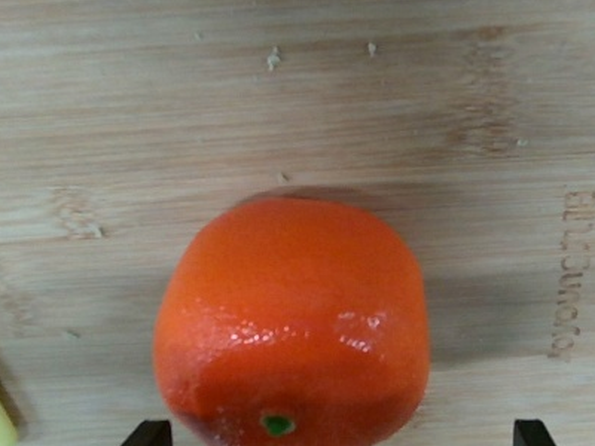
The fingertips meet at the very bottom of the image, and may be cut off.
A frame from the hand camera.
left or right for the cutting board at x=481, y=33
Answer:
My answer: right.
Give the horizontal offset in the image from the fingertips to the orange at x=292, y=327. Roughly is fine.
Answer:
10 mm to the left.
